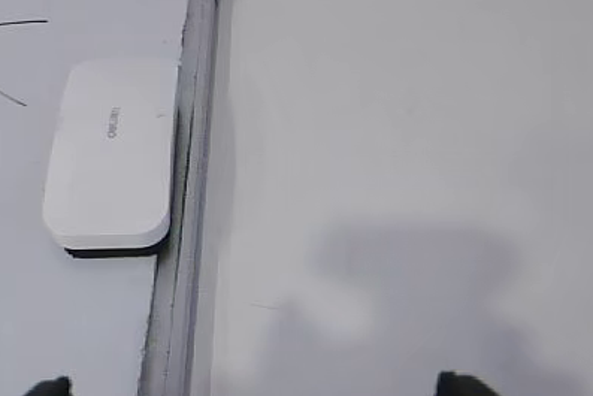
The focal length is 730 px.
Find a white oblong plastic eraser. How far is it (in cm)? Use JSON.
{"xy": [108, 196], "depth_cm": 35.6}
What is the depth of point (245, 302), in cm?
36.4
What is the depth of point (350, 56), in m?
0.47
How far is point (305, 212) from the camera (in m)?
0.40
